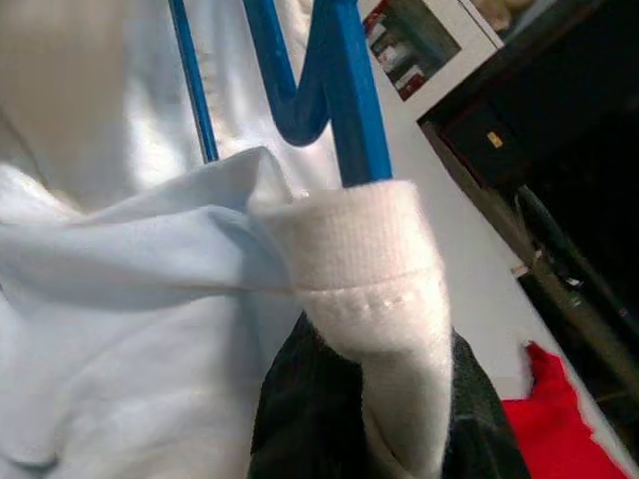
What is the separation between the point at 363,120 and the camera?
62 millimetres

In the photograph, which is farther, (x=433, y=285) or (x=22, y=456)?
(x=22, y=456)

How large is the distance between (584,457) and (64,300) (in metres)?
0.511

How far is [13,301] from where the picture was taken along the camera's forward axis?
12.7 cm

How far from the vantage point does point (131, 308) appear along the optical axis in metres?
0.114

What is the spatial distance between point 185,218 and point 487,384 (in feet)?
0.252

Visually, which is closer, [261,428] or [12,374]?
[261,428]

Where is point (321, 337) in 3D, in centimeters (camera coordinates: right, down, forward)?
(0.0, 1.5, 6.8)

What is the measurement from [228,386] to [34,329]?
0.063m

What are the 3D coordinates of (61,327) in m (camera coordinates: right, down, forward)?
(-0.072, 0.025, 0.121)

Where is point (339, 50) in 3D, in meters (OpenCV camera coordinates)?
(0.003, -0.028, 0.063)

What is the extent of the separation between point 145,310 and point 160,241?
0.020 meters

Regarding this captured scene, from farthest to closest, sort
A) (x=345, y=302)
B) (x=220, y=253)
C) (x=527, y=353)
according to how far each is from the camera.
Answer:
(x=527, y=353)
(x=220, y=253)
(x=345, y=302)

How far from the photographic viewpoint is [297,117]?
0.288ft

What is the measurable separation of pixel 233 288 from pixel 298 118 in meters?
0.045

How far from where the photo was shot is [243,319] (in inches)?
4.19

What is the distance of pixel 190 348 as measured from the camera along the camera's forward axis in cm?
10.7

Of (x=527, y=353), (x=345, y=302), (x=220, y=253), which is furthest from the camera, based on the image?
(x=527, y=353)

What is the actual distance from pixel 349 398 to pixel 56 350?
96 mm

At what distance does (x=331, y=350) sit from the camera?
0.222 feet

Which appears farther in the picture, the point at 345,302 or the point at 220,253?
the point at 220,253

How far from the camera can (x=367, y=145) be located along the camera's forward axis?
0.205 feet

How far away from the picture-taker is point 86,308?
12.0 cm
